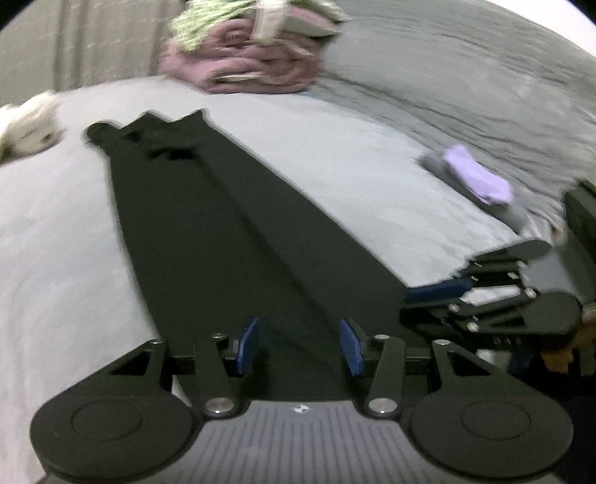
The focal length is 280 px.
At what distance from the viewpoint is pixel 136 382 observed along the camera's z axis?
0.062m

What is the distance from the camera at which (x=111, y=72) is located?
4.843ft

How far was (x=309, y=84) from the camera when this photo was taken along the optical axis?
1.035 metres

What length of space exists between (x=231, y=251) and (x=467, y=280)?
0.706 feet

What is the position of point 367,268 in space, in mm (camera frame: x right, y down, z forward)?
(67, 11, 271)

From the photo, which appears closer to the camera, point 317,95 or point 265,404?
point 265,404

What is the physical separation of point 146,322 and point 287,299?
0.373 ft

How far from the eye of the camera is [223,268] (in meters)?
0.234

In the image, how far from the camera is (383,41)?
78.5 cm

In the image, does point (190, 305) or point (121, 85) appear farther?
point (121, 85)

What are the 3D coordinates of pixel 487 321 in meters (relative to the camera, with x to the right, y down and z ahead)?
(0.134, 0.046, 0.162)

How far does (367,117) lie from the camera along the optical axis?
83.8 centimetres

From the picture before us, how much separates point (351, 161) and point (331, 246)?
29.1 cm

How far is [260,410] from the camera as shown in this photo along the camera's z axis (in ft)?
0.192

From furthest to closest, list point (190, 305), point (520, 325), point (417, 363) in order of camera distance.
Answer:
point (190, 305) > point (520, 325) > point (417, 363)

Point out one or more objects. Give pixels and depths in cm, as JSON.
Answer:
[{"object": "grey bed", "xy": [354, 167], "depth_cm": 49.3}]

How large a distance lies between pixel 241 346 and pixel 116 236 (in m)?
0.220

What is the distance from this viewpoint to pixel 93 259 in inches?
8.16
